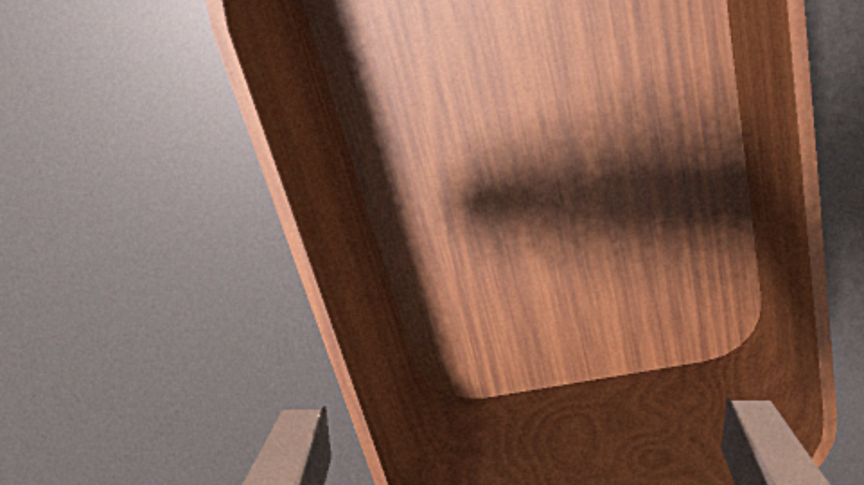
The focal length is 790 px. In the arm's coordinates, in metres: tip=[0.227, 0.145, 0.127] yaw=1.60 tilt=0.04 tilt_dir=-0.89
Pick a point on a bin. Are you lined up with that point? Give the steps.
Bin: at (545, 160)
Spot straight below the gripper: (522, 206)
Gap right in the image ≈ 0.006 m
Gap up in the image ≈ 0.015 m
Image right, in the arm's axes = (cos(yaw), sin(yaw)) = (cos(1.60), sin(1.60)) = (-0.029, 1.000)
Image up, in the arm's axes = (-sin(yaw), cos(yaw)) = (-1.000, -0.029)
Move = gap right · image right + gap up · image up = 0.006 · (-0.029, 1.000) + 0.015 · (-1.000, -0.029) = (-0.015, 0.006) m
Goal = tip + move = (0.227, 0.145) + (-0.015, 0.006) = (0.212, 0.151) m
Distance to move = √((-0.015)² + 0.006²) = 0.016 m
Lined up (within 0.02 m)? 0.016 < 0.02, so yes
